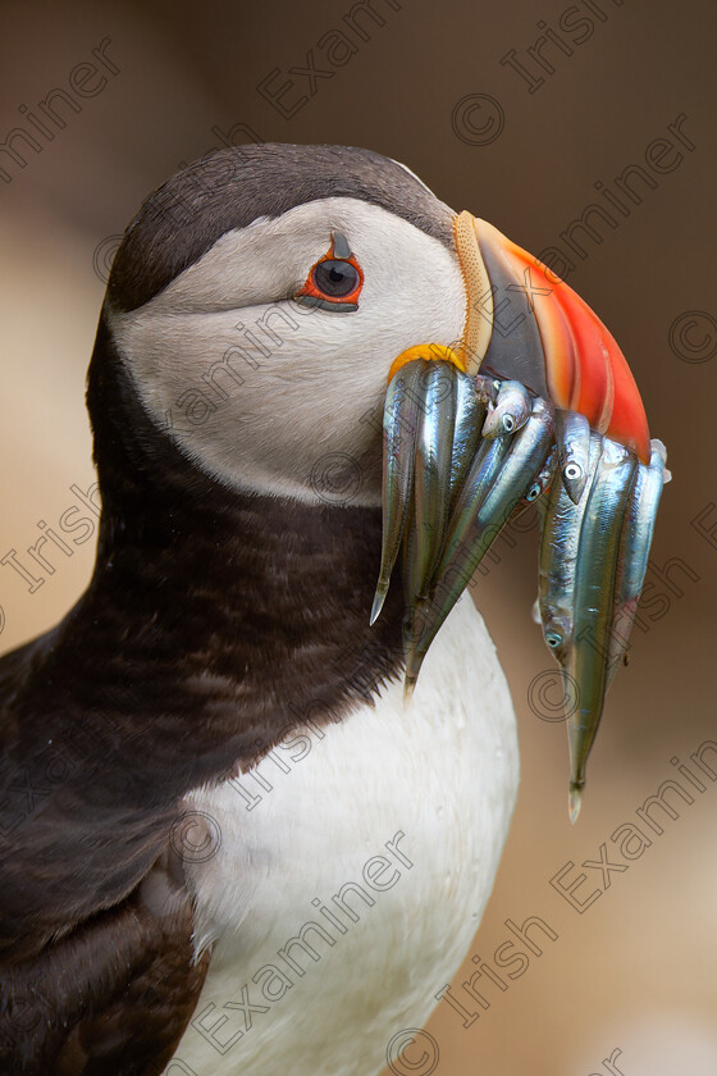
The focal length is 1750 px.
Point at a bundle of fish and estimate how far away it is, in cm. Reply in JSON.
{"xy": [487, 489], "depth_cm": 27.6}
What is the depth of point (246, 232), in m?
0.27
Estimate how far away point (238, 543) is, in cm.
29.1
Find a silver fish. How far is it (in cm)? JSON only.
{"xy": [596, 602], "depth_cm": 28.3}
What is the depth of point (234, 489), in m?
0.29
